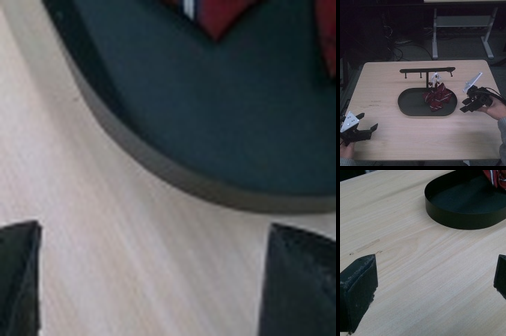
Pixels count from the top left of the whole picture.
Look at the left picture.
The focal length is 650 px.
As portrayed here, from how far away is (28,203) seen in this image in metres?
0.209

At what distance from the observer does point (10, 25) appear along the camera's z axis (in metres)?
0.225

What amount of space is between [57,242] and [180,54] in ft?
0.245

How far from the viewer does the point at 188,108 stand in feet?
0.714

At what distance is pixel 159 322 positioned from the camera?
20.1 centimetres

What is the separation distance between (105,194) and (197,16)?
0.217ft

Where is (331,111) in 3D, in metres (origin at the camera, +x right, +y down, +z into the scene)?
(0.052, -0.018, 0.219)

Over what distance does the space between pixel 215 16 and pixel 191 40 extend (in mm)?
11

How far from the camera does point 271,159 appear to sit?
0.215 metres

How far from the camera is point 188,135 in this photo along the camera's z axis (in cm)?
21.5

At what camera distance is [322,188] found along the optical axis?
0.213 metres

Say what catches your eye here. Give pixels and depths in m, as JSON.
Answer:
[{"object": "tray", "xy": [233, 129], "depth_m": 0.217}]

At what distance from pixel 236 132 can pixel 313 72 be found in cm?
3.2

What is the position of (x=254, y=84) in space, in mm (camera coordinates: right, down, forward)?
(27, -27, 221)

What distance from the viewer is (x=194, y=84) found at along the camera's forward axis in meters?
0.220
